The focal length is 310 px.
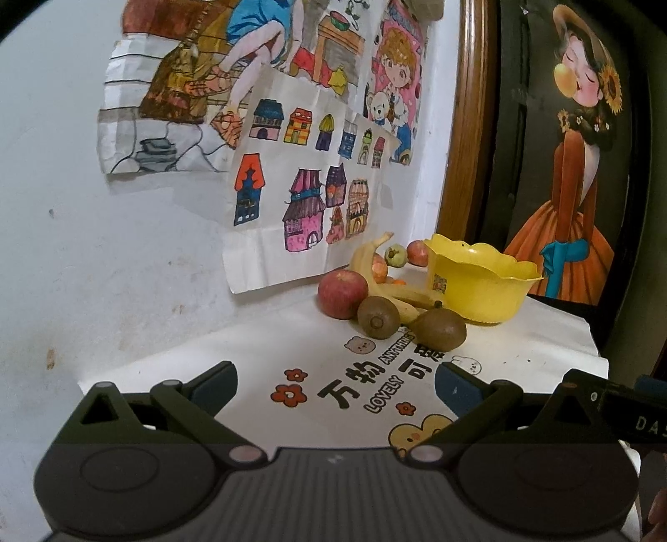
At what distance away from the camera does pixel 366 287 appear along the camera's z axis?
413mm

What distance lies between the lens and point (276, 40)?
26.0cm

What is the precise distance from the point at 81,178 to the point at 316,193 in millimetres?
303

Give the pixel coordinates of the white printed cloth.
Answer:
(542,346)

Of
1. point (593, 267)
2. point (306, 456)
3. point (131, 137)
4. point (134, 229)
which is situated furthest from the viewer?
point (593, 267)

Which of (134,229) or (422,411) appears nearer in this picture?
(134,229)

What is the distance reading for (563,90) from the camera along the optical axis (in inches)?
27.29

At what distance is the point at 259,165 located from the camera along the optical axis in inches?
12.64

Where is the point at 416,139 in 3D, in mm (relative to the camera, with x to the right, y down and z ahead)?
(195, -358, 665)

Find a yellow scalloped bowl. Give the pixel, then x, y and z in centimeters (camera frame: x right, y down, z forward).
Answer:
(480, 284), at (20.4, -0.7, 40.3)

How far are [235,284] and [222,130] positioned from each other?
16.5cm

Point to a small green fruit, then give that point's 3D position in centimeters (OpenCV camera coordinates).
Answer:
[395,255], at (13.3, -7.3, 67.5)

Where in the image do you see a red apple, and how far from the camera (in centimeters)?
[343, 288], 39.8 centimeters

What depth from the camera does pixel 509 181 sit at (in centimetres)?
83.4

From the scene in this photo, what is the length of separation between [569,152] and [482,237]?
487 millimetres

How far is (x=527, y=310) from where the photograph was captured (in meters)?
0.55

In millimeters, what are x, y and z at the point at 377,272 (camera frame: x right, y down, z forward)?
(68, -26, 496)

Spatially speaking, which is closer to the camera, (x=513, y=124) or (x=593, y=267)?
(x=513, y=124)

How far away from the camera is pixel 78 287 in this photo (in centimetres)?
18.9

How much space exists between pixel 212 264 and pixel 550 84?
1174mm

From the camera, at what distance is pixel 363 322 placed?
0.37m
